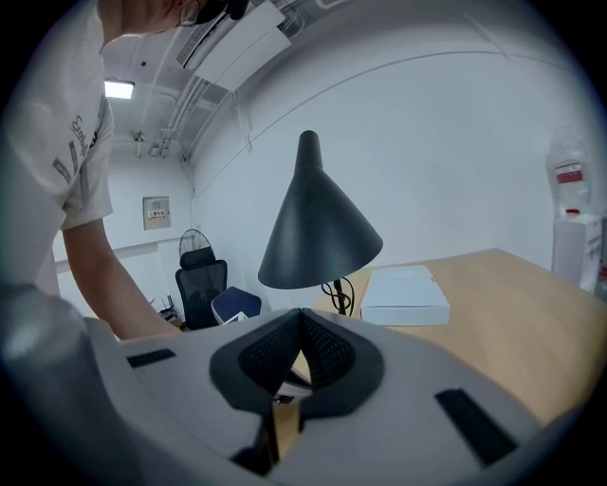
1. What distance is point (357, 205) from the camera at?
It's about 86 centimeters away.
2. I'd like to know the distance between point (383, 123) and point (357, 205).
Somewhere around 56 centimeters.
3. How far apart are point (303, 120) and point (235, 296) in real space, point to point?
~140 centimeters
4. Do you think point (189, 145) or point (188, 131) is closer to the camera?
Pretty sure it's point (188, 131).
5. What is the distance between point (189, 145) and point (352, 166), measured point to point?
approx 285 centimeters
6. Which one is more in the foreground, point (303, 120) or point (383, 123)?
It looks like point (383, 123) is nearer.
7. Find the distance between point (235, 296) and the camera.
Point (235, 296) sits about 85 centimeters away.
